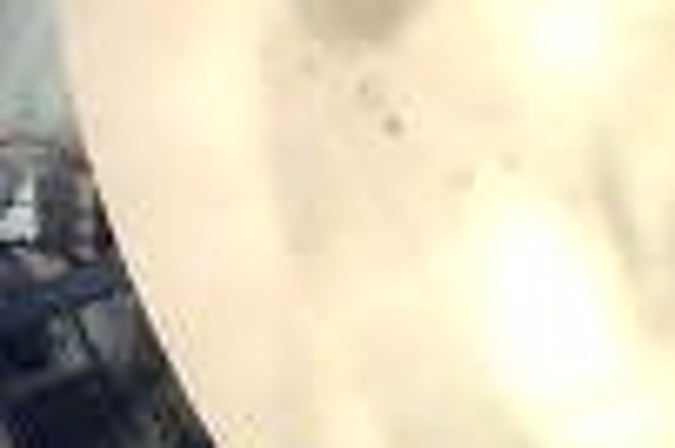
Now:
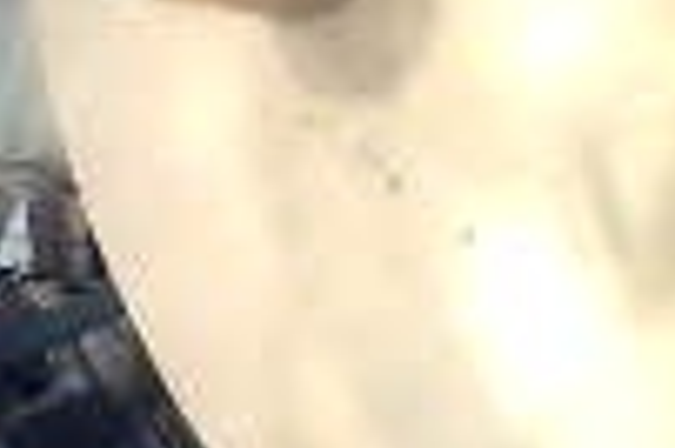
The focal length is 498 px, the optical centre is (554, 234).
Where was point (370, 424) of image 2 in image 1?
[359, 377]
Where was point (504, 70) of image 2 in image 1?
[506, 17]
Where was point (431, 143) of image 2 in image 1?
[432, 88]
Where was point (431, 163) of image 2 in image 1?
[431, 108]
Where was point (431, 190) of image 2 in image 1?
[429, 134]
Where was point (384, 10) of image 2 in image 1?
out of view
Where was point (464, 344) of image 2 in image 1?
[456, 293]
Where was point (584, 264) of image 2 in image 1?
[579, 211]
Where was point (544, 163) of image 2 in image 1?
[542, 109]
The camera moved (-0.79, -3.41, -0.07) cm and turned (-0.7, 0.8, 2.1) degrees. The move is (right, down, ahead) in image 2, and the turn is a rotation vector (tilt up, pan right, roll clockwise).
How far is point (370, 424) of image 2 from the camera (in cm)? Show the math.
Same point in image 1: (359, 377)
Lens distortion: too large to triangulate
Depth by eye ≈ 33.4 cm
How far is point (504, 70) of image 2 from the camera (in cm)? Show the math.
Same point in image 1: (506, 17)
Lens distortion: too large to triangulate
Depth by eye ≈ 26.6 cm
